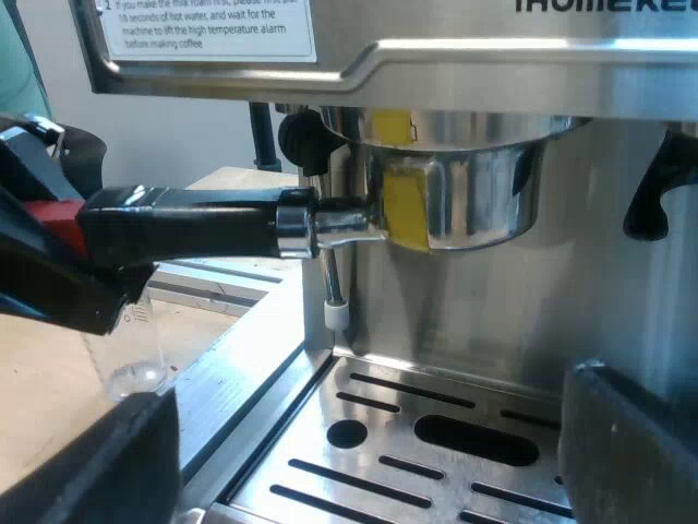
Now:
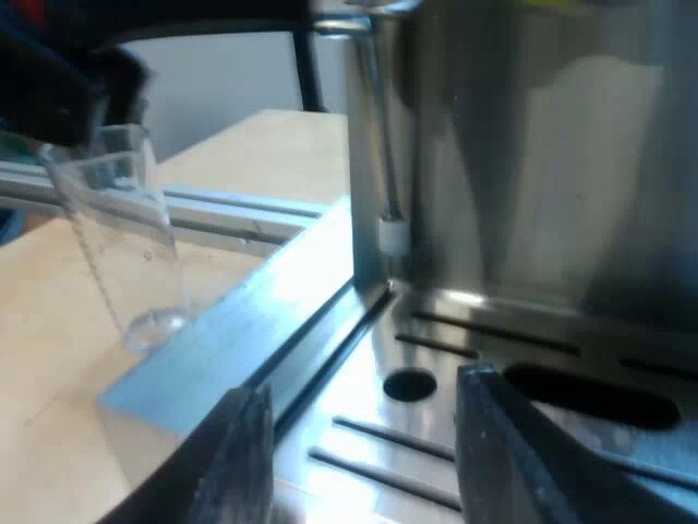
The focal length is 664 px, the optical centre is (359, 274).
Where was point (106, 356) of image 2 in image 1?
[91, 405]
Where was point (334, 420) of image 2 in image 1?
[290, 462]
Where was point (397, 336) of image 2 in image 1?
[338, 394]
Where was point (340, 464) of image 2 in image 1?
[294, 496]
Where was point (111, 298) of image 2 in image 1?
[98, 356]
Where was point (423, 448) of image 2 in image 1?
[356, 483]
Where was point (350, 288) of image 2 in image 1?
[302, 351]
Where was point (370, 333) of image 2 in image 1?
[317, 391]
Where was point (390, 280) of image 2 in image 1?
[334, 346]
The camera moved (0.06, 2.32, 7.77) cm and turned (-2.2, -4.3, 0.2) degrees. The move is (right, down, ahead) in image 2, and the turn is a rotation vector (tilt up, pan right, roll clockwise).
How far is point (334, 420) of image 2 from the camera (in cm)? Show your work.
Match in image 1: (290, 462)
Lens distortion: small
Without the rotation = (290, 462) rotated by (2.2, 4.3, -0.2) degrees = (341, 434)
Shift in y = 434 - 420 = 14 px
Pixels from centre = 434 - 274 = 160 px
Depth = (focal length × move down - pixels from centre × move ahead) / shift = (664 × 2.32 - 160 × 7.77) / 14 = (1540.48 - 1243.2) / 14 = 297.28 / 14 = 21.2 cm
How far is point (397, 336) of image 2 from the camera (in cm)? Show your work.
Match in image 1: (338, 394)
Lens distortion: small
Without the rotation = (338, 394) rotated by (2.2, 4.3, -0.2) degrees = (388, 368)
Shift in y = 368 - 336 = 32 px
Pixels from centre = 368 - 274 = 94 px
Depth = (focal length × move down - pixels from centre × move ahead) / shift = (664 × 2.32 - 94 × 7.77) / 32 = (1540.48 - 730.38) / 32 = 810.1 / 32 = 25.3 cm
